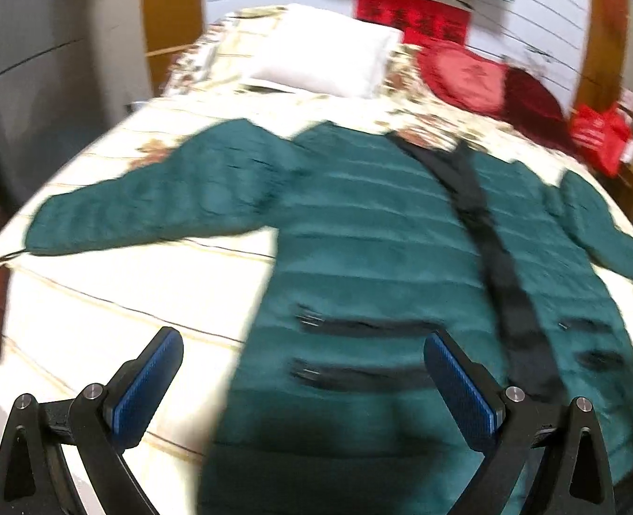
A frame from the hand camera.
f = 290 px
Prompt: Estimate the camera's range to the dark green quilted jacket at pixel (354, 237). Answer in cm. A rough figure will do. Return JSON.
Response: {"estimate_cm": 27}

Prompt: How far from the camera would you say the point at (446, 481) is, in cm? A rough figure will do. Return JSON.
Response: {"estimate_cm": 12}

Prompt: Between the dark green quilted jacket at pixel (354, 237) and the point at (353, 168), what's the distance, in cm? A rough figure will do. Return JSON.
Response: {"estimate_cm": 13}

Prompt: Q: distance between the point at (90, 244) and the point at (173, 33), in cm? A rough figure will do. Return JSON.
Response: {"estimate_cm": 123}

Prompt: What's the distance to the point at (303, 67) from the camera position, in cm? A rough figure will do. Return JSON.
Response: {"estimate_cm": 70}

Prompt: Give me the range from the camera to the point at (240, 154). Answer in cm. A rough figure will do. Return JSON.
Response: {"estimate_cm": 32}

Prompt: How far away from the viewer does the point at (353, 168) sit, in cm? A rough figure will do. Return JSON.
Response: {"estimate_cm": 36}

